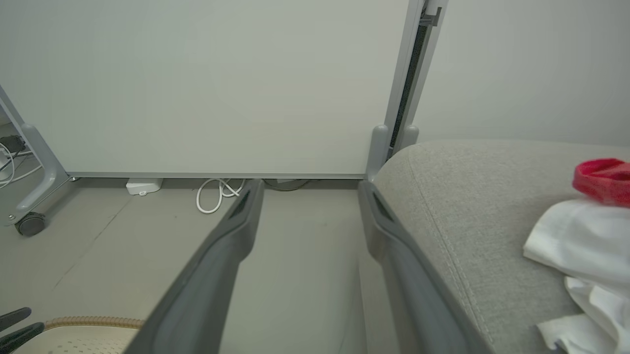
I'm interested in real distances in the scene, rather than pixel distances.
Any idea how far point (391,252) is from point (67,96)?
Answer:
Approximately 32.3 inches
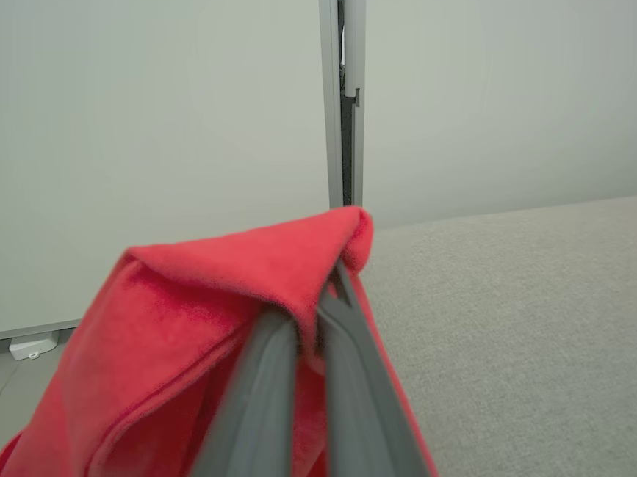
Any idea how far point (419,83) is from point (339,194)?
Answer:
Approximately 10.2 inches
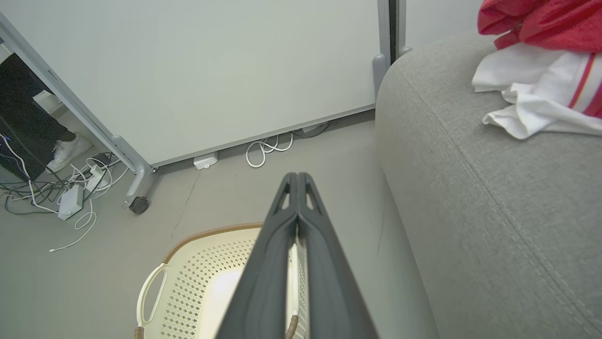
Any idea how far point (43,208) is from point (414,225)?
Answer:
Approximately 65.7 inches
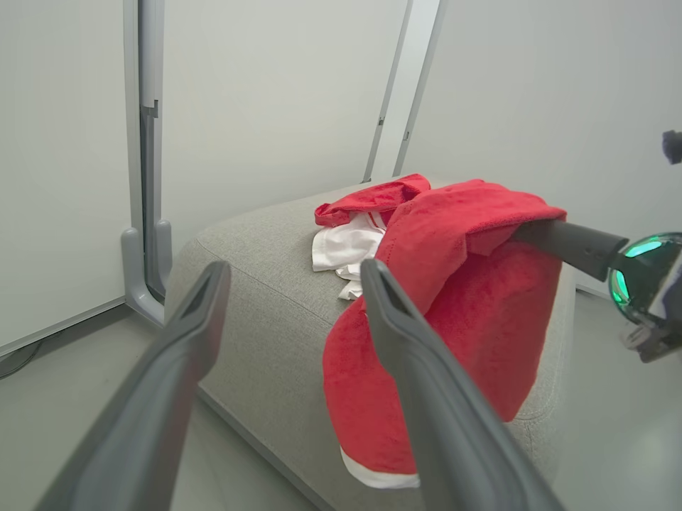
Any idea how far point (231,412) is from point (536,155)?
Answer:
Approximately 48.8 inches
